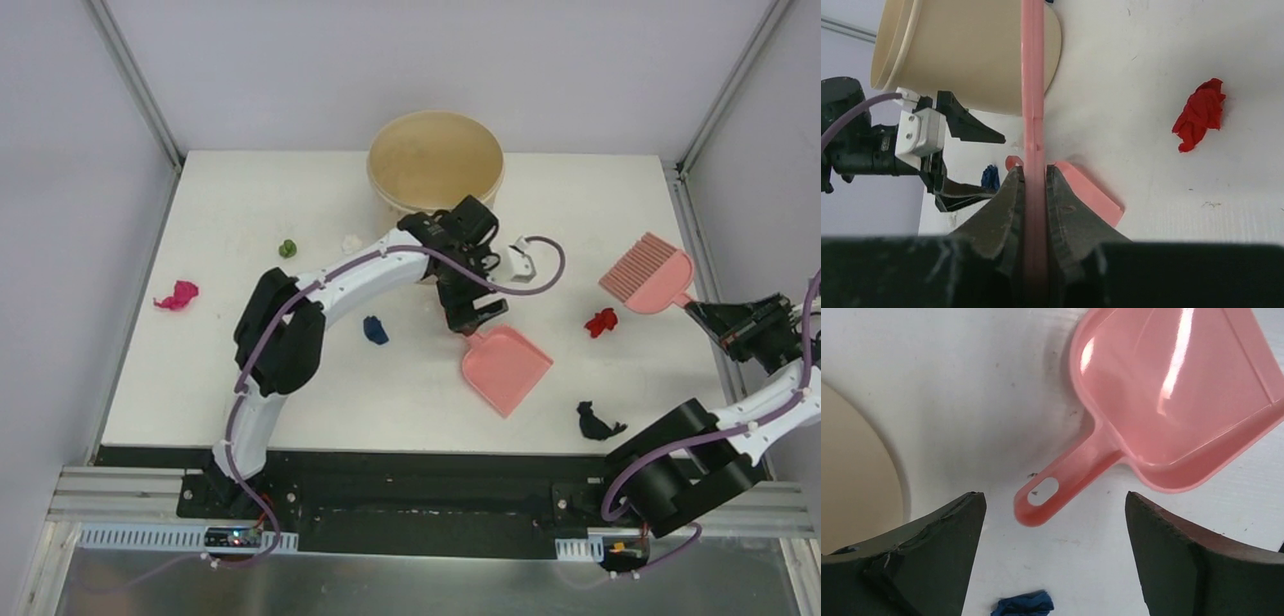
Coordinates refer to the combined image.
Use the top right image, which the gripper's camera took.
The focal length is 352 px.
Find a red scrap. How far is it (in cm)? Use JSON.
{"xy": [1198, 114], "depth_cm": 31.6}
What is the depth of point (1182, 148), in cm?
34.2
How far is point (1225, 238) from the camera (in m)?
0.296
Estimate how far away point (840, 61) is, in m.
1.040
